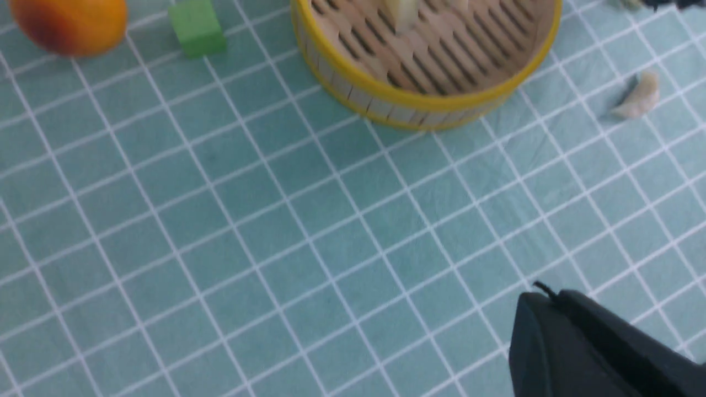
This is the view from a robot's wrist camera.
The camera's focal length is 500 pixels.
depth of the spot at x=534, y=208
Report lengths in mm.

450 millimetres

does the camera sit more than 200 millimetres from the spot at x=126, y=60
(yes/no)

yes

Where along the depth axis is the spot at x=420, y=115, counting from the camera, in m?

0.402 metres

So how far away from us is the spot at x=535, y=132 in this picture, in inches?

18.3 inches

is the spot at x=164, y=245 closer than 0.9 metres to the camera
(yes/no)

yes

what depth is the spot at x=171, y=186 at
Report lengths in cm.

41.1 centimetres

